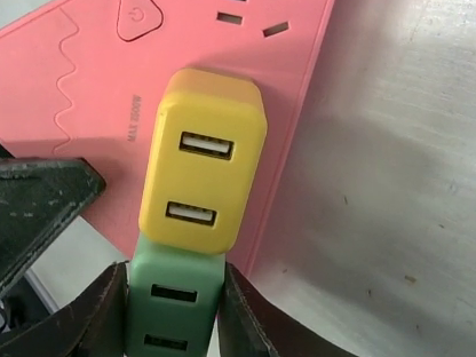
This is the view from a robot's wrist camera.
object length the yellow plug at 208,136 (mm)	49
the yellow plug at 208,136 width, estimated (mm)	27
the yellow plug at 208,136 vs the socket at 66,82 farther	socket
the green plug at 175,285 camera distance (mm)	125
